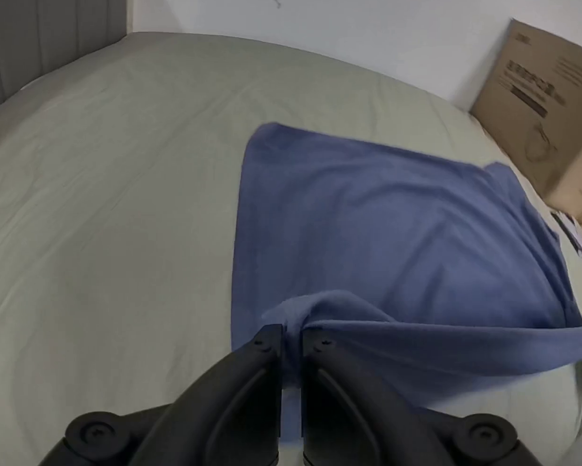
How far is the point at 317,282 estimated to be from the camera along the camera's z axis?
0.786ft

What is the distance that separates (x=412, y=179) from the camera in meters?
0.371

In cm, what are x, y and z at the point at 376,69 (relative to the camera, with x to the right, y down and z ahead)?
(33.9, -63.2, 88.1)

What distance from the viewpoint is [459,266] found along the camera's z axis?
29.1 centimetres

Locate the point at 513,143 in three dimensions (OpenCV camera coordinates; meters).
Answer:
(0.787, -0.299, 0.689)

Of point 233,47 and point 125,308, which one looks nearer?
point 125,308

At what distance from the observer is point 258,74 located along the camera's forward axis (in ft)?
1.806

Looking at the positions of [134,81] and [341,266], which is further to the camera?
[134,81]

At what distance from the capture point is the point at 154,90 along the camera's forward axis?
0.417 metres

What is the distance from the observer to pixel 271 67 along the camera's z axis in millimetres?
615

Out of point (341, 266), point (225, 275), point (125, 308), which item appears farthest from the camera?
point (341, 266)

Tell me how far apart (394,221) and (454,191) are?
0.547 ft

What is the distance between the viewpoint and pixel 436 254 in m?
0.293

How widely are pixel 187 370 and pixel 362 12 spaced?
42.91 inches

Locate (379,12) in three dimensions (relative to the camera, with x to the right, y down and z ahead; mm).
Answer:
(323, -786, 706)

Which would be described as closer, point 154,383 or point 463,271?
point 154,383

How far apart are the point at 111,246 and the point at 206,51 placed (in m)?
0.679

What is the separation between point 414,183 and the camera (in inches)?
14.38

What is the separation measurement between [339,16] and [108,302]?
1.049 meters

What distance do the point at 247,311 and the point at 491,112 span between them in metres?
1.164

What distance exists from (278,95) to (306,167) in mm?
244

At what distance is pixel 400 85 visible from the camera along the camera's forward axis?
2.696ft

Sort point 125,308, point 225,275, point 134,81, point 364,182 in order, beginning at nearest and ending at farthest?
point 125,308, point 225,275, point 364,182, point 134,81
